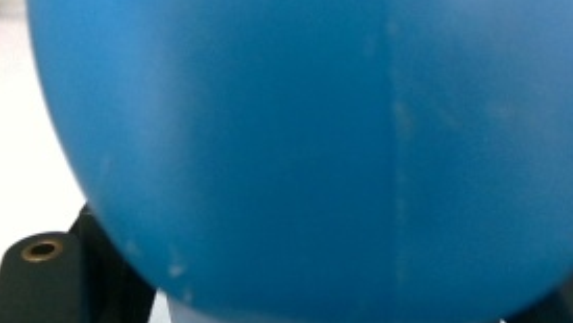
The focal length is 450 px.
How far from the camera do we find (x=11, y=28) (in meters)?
0.308

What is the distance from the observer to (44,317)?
5.8 cm

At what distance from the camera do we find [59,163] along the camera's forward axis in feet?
0.730

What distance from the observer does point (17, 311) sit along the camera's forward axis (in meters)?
0.058

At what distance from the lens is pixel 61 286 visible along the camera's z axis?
0.064 meters

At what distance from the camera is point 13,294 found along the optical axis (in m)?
0.061

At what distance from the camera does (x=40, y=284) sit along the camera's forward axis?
64 millimetres

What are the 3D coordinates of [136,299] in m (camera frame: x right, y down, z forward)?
(-0.027, 0.025, 0.081)

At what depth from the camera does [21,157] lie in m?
0.224

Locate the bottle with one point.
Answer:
[338,103]
